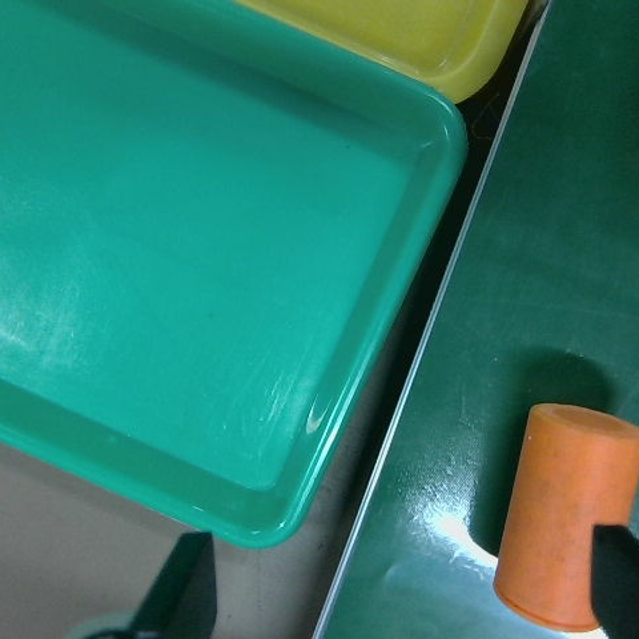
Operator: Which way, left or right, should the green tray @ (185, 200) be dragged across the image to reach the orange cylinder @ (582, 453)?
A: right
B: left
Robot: A
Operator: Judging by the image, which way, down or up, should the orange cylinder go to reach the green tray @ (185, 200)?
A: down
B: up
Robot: B
